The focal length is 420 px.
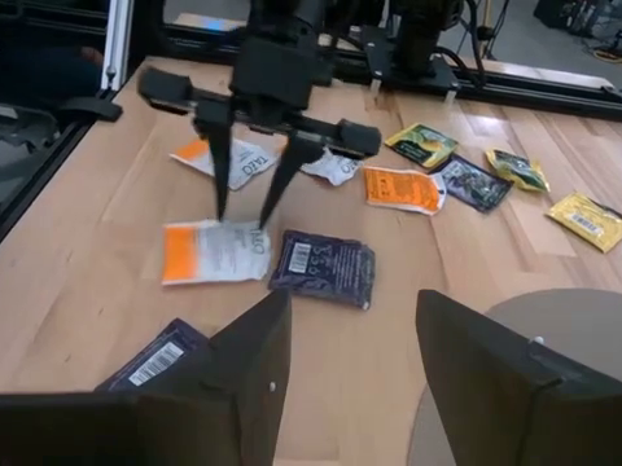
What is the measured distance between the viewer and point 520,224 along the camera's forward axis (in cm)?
40.2

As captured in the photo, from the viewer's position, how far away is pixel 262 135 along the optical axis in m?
0.454

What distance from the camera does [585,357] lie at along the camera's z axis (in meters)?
0.297

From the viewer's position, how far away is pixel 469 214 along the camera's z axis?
403mm

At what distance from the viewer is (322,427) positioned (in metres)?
0.238

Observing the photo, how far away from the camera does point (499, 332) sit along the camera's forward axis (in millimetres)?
79

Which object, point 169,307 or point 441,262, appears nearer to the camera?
point 169,307

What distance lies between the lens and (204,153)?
1.355ft

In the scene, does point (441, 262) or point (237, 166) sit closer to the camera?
point (441, 262)

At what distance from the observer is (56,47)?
0.578 metres

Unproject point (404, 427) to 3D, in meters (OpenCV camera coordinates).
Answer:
(0.055, 0.114, 0.244)

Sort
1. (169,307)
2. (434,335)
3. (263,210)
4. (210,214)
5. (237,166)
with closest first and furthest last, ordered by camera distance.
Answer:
(434,335) → (169,307) → (263,210) → (210,214) → (237,166)

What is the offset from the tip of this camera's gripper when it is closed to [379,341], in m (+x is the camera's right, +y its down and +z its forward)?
(0.034, 0.055, 0.177)

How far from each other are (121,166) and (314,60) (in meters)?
0.218

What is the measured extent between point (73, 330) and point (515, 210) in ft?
1.292

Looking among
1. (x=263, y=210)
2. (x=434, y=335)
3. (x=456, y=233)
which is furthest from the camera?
(x=456, y=233)

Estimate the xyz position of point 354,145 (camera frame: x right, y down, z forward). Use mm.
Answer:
(33, -66, 318)

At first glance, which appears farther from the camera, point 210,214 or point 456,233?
point 456,233

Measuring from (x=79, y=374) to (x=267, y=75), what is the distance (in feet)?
0.709

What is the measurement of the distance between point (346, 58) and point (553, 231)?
0.375m

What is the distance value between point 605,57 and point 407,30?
13.832 ft

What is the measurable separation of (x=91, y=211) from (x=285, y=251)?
0.160 m

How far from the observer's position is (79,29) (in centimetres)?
56.0

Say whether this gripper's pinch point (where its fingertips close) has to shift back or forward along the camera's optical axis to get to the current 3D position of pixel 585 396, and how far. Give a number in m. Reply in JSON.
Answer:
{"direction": "back", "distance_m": 0.053}

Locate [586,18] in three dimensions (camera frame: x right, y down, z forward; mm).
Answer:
(2739, -2132, 4100)

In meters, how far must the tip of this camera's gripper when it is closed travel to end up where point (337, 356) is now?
0.175

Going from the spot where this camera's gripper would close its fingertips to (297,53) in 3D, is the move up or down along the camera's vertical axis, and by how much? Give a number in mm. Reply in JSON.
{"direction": "up", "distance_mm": 133}
